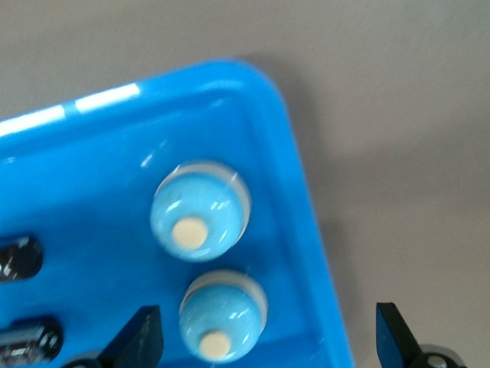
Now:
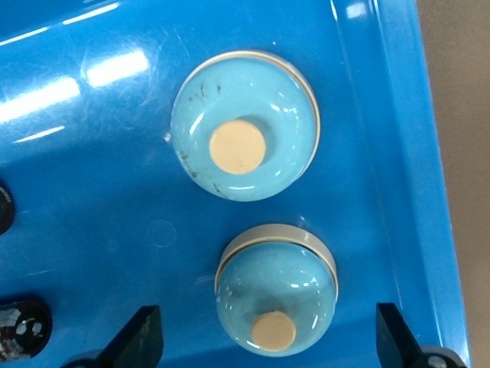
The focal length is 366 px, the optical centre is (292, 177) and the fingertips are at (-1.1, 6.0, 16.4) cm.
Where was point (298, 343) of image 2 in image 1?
[231, 353]
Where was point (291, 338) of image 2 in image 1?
[227, 349]
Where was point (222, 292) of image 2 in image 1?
[184, 317]
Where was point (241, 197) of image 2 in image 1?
[195, 260]
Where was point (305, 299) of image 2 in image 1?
[238, 323]
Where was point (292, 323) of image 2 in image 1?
[229, 339]
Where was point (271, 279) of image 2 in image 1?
[216, 309]
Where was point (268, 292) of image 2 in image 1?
[214, 317]
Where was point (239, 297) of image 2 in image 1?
[195, 321]
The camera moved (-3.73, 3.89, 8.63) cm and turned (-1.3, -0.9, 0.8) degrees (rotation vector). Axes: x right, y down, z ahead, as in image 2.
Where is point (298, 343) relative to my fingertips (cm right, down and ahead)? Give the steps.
Match in image 1: (231, 353)
Lens distortion: small
Without the rotation = (231, 353) rotated by (1.3, 0.9, -0.8) degrees = (240, 343)
Shift in x = 240 - 298 = -58 px
Pixels from centre = 240 - 292 = -52 px
Depth = (focal length * move right - pixels from centre * move ahead) / shift = (366 * (-3.73) - (-52) * 8.63) / (-58) = (-1365.18 - (-448.76)) / (-58) = -916.42 / (-58) = 15.8 cm
Right of the camera = (x - centre x) * depth / focal length = (298 - 292) * 15.8 / 366 = 0.3 cm
Down from the camera = (y - centre y) * depth / focal length = (343 - 177) * 15.8 / 366 = 7.2 cm
From the fingertips = (right, down, depth) - fingertips = (0.3, 7.2, 15.8) - (-1.1, 6.0, 16.4) = (1.4, 1.2, -0.6) cm
Between the fingers? maybe
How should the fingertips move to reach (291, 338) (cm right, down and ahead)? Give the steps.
Match in image 1: (227, 349)
Lens distortion: small
Without the rotation = (227, 349) rotated by (1.3, 0.9, -0.8) degrees = (236, 339)
Shift in x = 236 - 291 = -55 px
Pixels from centre = 236 - 292 = -56 px
Depth = (focal length * move right - pixels from centre * move ahead) / shift = (366 * (-3.73) - (-56) * 8.63) / (-55) = (-1365.18 - (-483.28)) / (-55) = -881.9 / (-55) = 16.0 cm
Right of the camera = (x - centre x) * depth / focal length = (291 - 292) * 16.0 / 366 = 0.0 cm
Down from the camera = (y - centre y) * depth / focal length = (338 - 177) * 16.0 / 366 = 7.0 cm
From the fingertips = (right, down, depth) - fingertips = (0.0, 7.0, 16.0) - (-1.1, 6.0, 16.4) = (1.1, 1.0, -0.4) cm
Between the fingers? maybe
